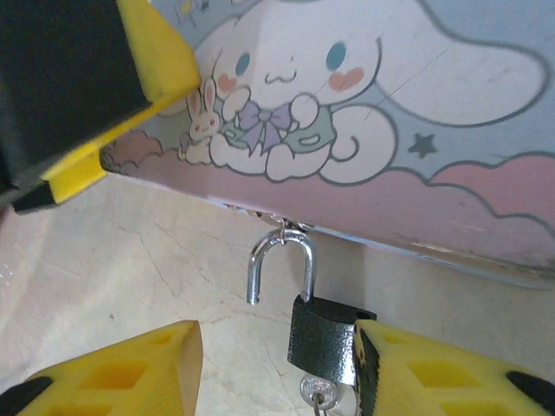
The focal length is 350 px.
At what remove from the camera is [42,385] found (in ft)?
0.201

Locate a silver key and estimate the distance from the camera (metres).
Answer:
(319, 399), 0.148 metres

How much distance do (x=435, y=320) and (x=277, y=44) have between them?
0.370 ft

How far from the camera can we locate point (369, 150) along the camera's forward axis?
0.083m

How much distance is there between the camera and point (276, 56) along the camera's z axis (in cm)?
10.6

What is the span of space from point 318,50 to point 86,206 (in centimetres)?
26.1

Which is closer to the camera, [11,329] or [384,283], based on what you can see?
[384,283]

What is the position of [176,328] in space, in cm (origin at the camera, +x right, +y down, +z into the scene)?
(-2.5, 2.9, 8.5)

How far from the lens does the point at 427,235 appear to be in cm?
7.2

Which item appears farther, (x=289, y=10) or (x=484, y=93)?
(x=289, y=10)

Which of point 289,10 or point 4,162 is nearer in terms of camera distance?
point 4,162

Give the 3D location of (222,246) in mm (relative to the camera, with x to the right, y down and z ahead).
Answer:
(-31, 22, 198)

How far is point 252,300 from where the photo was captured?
133 mm

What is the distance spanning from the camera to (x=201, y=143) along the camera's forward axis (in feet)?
0.374

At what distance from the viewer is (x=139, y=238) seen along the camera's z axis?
24.1 cm

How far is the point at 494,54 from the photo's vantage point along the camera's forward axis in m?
0.072

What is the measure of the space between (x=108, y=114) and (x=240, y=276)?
11.9 centimetres

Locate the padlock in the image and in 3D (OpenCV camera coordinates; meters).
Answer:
[324,334], at (0.017, 0.047, 0.131)

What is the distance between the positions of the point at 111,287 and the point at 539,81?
25.8cm
